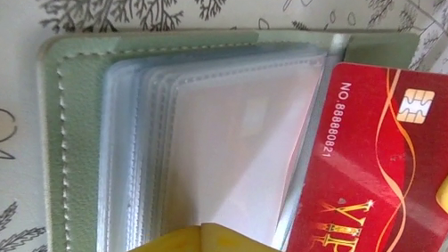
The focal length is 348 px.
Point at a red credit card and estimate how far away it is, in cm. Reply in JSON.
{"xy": [375, 169], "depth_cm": 11.7}
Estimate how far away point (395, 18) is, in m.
0.148
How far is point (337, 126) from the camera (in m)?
0.114
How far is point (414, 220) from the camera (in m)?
0.122
